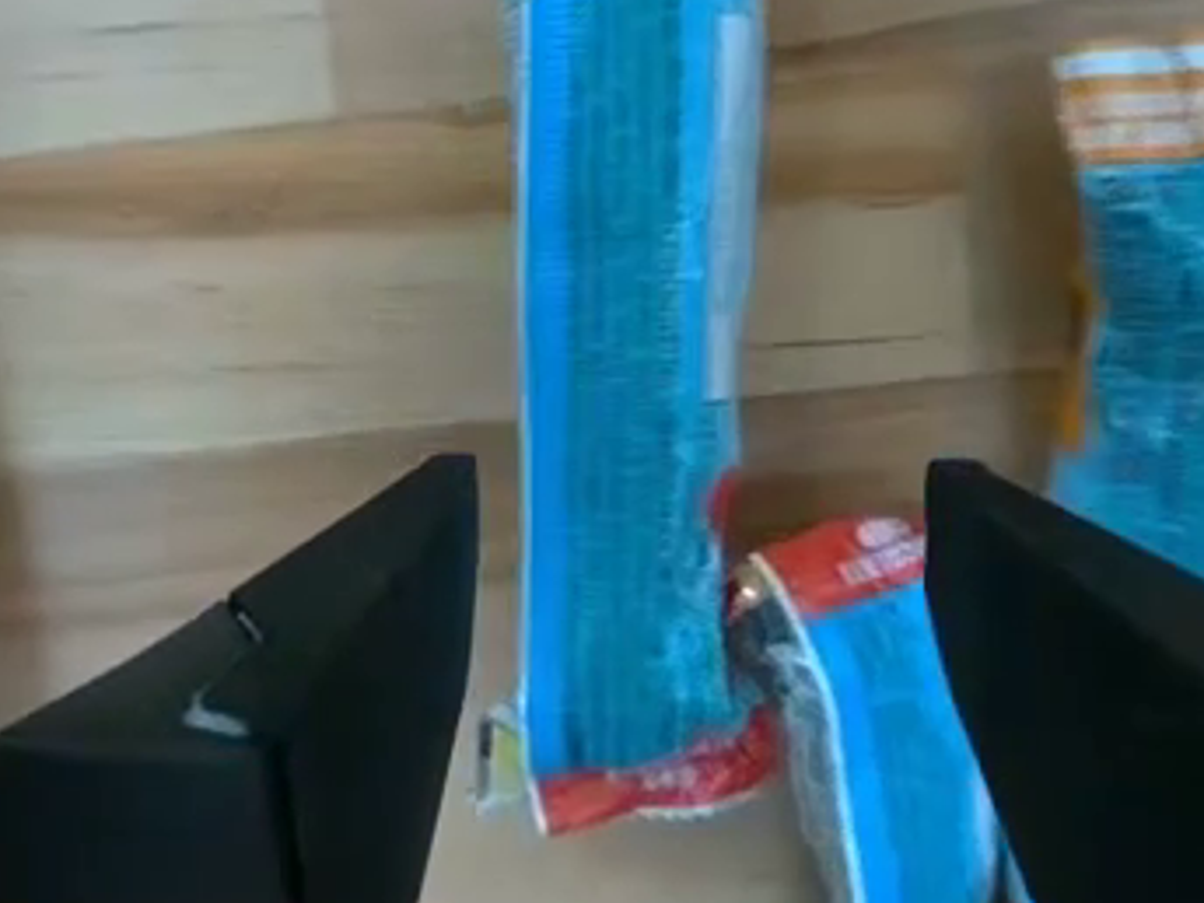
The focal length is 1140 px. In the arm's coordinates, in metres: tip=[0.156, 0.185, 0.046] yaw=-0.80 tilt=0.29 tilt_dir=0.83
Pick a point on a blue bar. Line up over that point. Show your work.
Blue bar: pixel (624, 299)
Going straight down, the gripper lands at: (689, 464)
Error right in the image ~ -0.008 m
Error up in the image ~ 0.019 m
Image right, in the arm's axes = (cos(yaw), sin(yaw)) = (cos(-0.80), sin(-0.80)) = (0.697, -0.717)
Image up, in the arm's axes = (-sin(yaw), cos(yaw)) = (0.717, 0.697)
Move = error right * image right + error up * image up = -0.008 * (0.697, -0.717) + 0.019 * (0.717, 0.697) = (0.008, 0.019) m
Target = tip + move = (0.156, 0.185) + (0.008, 0.019) = (0.164, 0.204) m
Length of the move = sqrt(0.008**2 + 0.019**2) = 0.021 m
Lined up before moving (within 0.02 m)? 0.021 >= 0.02, so no
